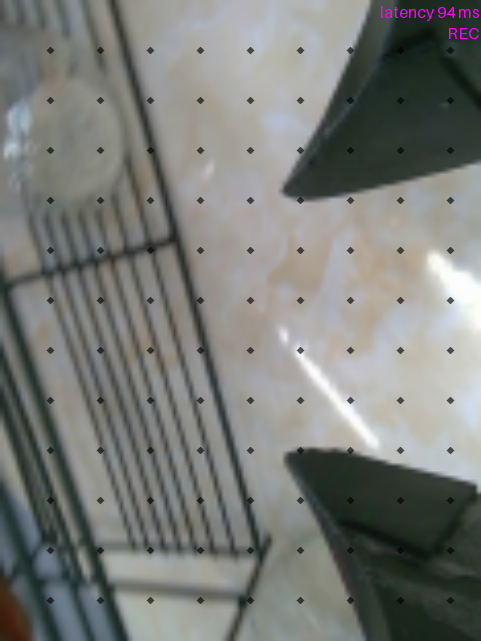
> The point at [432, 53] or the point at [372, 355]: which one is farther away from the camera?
point at [372, 355]
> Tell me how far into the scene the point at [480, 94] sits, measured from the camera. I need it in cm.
8.1
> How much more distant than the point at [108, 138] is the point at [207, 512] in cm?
5.9
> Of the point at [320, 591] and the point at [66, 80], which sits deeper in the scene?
point at [320, 591]
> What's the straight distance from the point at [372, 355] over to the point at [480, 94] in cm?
18.1
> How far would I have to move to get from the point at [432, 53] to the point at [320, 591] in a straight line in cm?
33.1
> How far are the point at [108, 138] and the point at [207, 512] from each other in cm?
26.0
